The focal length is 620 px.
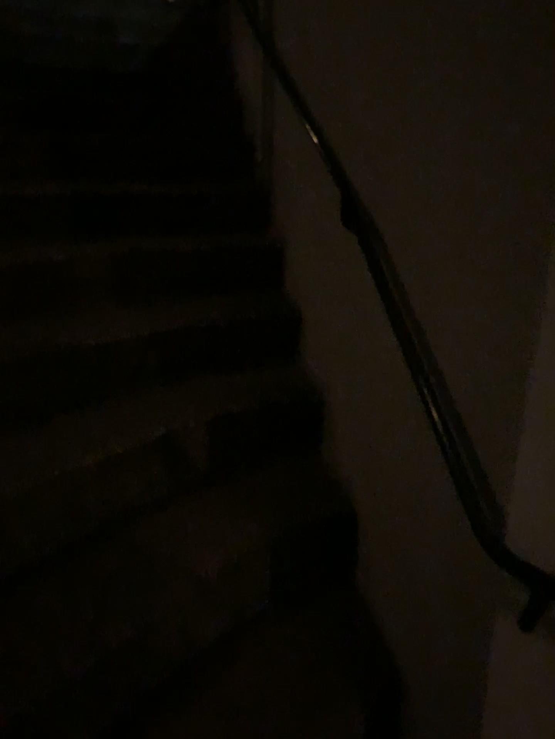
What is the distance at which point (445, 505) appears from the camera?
1078mm

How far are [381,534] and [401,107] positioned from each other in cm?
90

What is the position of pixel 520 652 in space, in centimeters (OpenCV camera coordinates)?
(36, 43, 91)

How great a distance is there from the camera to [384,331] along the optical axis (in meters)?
1.38

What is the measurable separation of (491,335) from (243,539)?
0.81 m

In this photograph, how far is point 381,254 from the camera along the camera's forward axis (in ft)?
4.25

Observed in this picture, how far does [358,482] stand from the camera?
1.52 m

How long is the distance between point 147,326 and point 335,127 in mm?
784

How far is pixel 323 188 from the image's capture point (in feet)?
5.92

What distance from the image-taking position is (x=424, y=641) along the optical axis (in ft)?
3.86

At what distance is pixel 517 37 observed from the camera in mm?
811

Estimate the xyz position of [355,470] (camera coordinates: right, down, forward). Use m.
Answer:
(0.20, 0.27, 1.54)

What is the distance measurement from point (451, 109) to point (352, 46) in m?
0.57

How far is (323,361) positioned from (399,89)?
31.3 inches

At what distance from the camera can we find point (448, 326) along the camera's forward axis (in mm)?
1032

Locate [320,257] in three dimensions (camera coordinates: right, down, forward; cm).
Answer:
(13, -30, 181)

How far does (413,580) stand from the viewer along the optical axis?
1.23 metres
